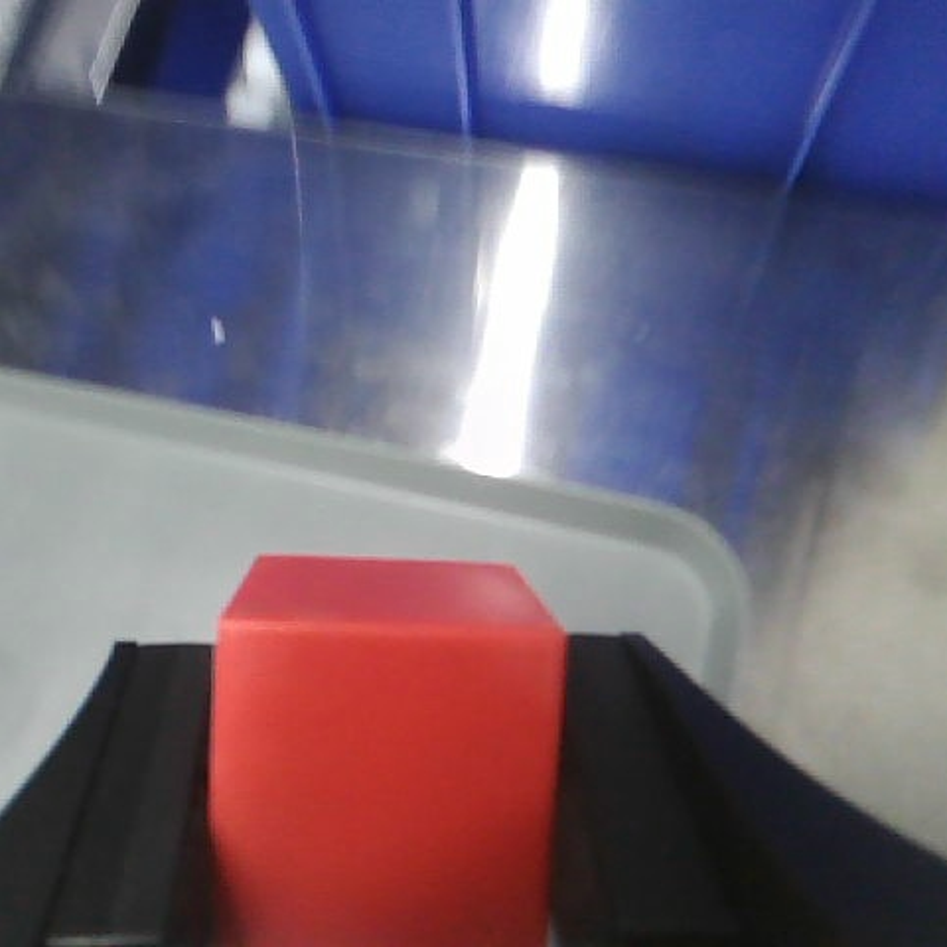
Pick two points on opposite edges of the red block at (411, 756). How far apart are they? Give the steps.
Physical size ≈ 3.3 cm
Edges: (211, 749), (556, 762)
Apparent size = √((556 − 211)² + (762 − 749)²) = 345 px
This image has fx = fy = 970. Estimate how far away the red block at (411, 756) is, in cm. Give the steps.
Distance = focal length × physical size ÷ apparent size = 970 × 3.3 ÷ 345 = 9.3 cm
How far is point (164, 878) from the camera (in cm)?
7.9
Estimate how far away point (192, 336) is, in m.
0.389
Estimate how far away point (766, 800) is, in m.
0.081
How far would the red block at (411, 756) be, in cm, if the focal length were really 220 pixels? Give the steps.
Distance = focal length × physical size ÷ apparent size = 220 × 3.3 ÷ 345 = 2.1 cm
